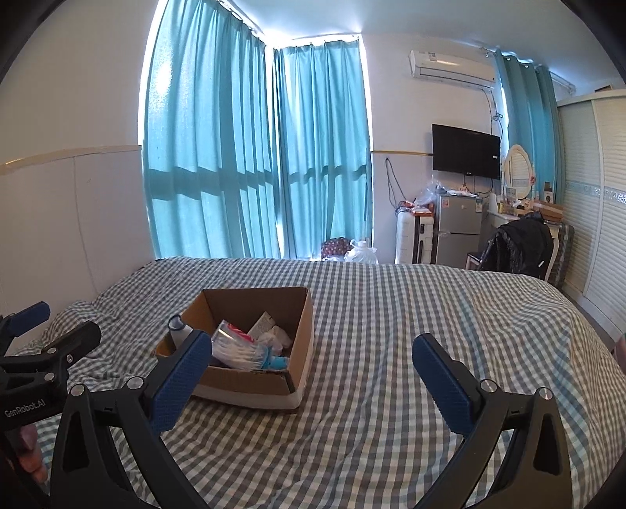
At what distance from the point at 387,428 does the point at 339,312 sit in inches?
11.23

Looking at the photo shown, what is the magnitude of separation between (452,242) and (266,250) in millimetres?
1582

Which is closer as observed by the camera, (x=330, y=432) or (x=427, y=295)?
(x=330, y=432)

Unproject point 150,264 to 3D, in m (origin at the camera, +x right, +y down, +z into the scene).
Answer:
(-0.648, 0.003, 0.800)

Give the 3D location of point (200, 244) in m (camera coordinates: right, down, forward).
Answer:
(-0.636, -0.108, 1.250)

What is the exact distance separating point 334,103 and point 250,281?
2120 millimetres

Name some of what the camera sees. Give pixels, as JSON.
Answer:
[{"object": "green-and-white checked bed", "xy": [411, 333]}]

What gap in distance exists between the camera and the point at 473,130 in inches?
62.97

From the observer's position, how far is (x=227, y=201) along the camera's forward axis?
1490 mm

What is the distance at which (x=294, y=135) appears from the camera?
7.026 ft

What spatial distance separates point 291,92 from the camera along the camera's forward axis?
6.519 feet

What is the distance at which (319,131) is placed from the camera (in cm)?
211.6

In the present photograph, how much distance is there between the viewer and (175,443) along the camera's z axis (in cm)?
22.8

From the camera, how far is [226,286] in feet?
2.056

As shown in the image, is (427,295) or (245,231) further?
(245,231)

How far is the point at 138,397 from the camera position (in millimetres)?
53

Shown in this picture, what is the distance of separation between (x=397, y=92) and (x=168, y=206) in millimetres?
2096

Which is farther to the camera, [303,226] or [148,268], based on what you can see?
[303,226]
